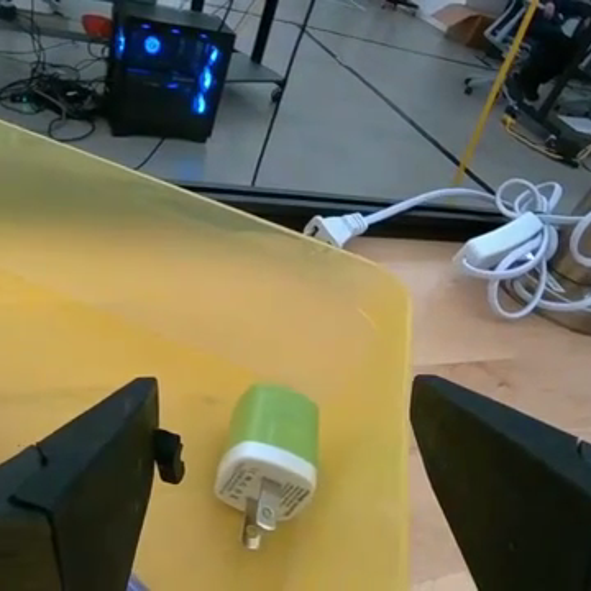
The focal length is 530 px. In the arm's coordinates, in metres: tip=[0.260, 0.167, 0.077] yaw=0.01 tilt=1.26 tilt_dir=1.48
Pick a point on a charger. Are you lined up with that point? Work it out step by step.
Charger: pixel (268, 467)
Going straight down, the gripper lands at: (177, 575)
Error right in the image ≈ 0.019 m
Error up in the image ≈ 0.022 m
Image right, in the arm's axes = (cos(yaw), sin(yaw)) = (cos(0.01), sin(0.01)) = (1.000, 0.010)
Image up, in the arm's axes = (-sin(yaw), cos(yaw)) = (-0.010, 1.000)
Move = error right × image right + error up × image up = 0.019 × (1.000, 0.010) + 0.022 × (-0.010, 1.000) = (0.019, 0.022) m
New position = tip + move = (0.260, 0.167) + (0.019, 0.022) = (0.279, 0.189) m
Distance to move = √(0.019² + 0.022²) = 0.029 m
Lined up (within 0.02 m)? 0.029 ≥ 0.02, so no
